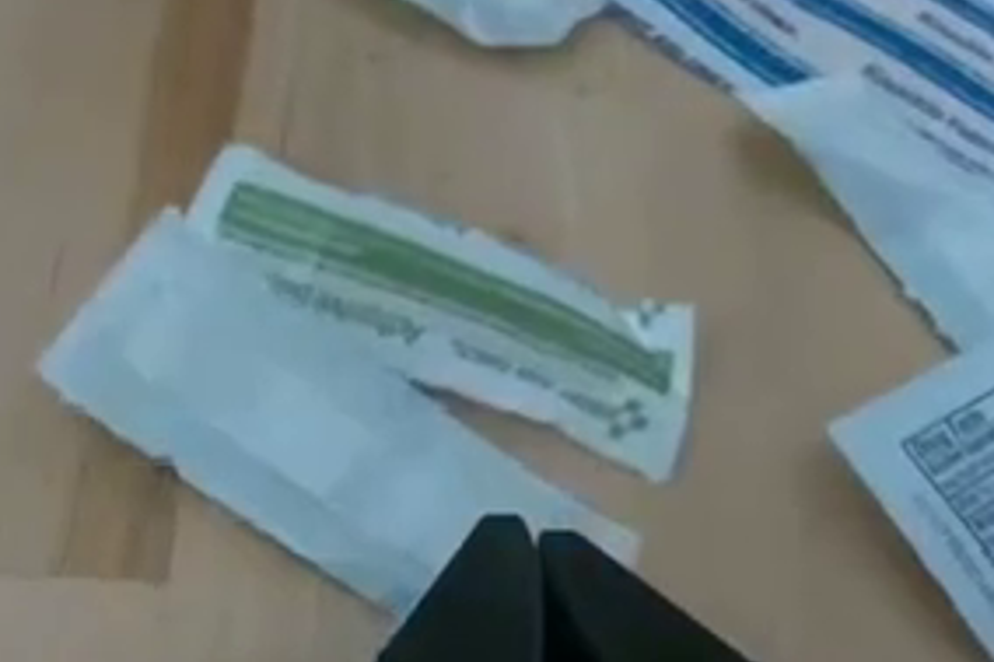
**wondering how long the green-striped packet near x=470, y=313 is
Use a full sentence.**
At full length, the green-striped packet near x=470, y=313 measures close to 2.4in.

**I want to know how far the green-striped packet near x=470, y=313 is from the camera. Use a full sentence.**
The distance from the camera to the green-striped packet near x=470, y=313 is 5.1in.

